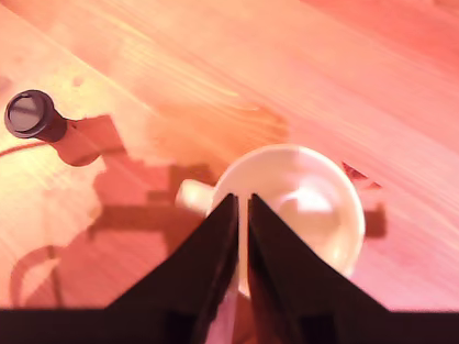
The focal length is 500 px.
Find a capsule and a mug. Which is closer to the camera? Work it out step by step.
Capsule: at (35, 117), depth ≈ 35.5 cm
Mug: at (299, 213), depth ≈ 28.8 cm
Compare the depths: 28.8 < 35.5
Closer to the camera: mug
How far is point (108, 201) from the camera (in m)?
0.367
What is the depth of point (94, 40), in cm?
42.0
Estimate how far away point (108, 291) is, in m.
0.344
